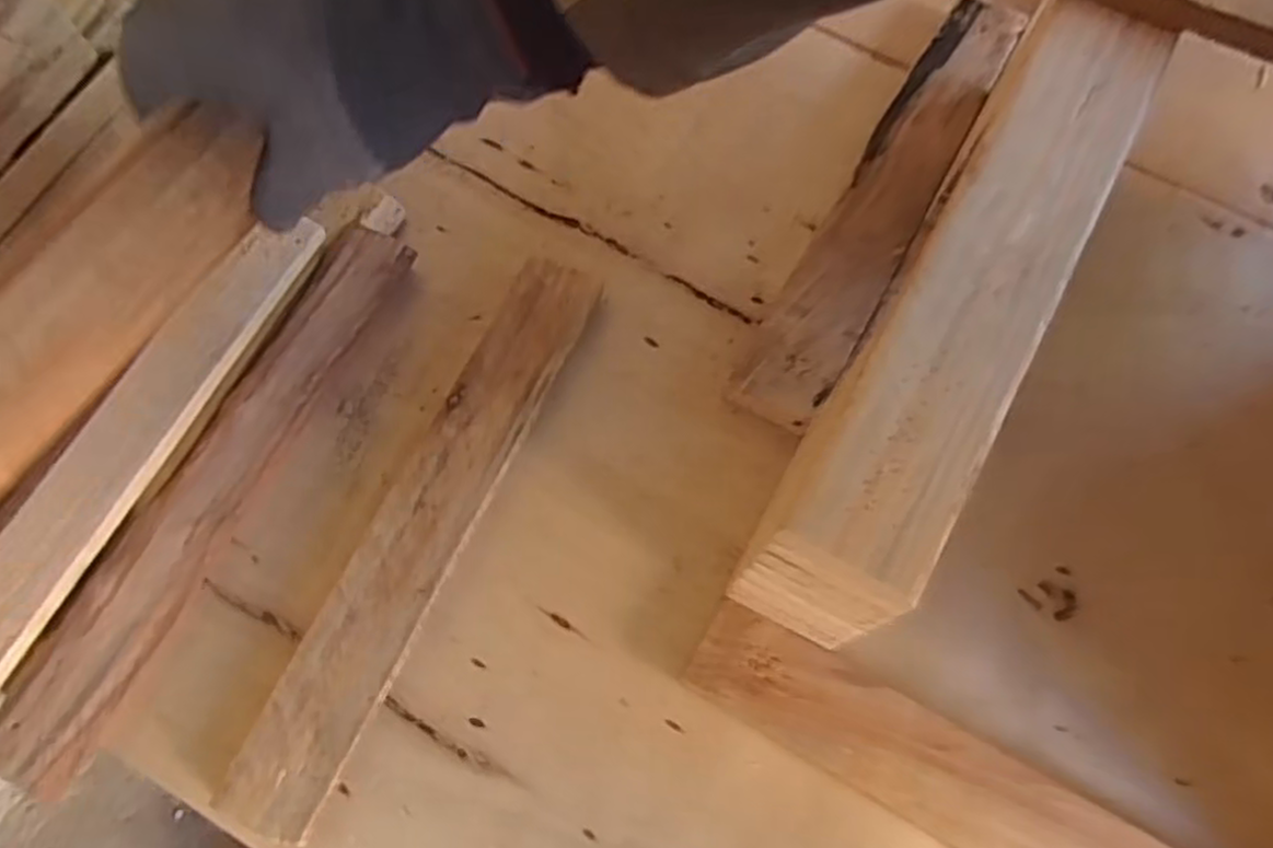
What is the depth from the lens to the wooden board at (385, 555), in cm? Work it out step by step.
Edges: (570, 267), (248, 832)
Physical size parallel to the image plane ≈ 35.1 cm
Size in pixels = √((570 - 248)² + (832 - 267)²) = 650 px
Focal length ≈ 780 px
Distance = focal length · physical size / size in pixels = 780 · 35.1 / 650 = 42.1 cm
